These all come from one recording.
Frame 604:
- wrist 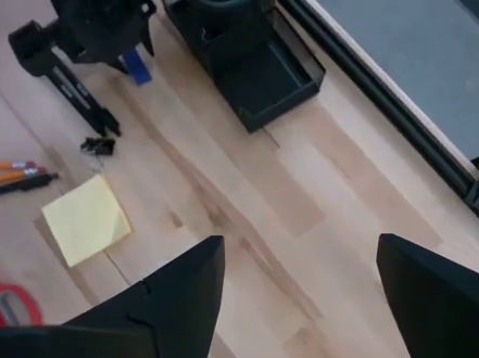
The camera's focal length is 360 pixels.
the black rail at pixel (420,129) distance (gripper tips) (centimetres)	36.1
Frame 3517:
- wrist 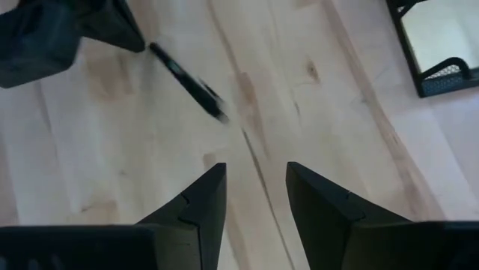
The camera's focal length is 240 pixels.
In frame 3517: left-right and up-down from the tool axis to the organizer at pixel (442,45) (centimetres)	18.9 to the right, then 5.4 up
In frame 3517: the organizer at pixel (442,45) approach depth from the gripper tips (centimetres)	15.6
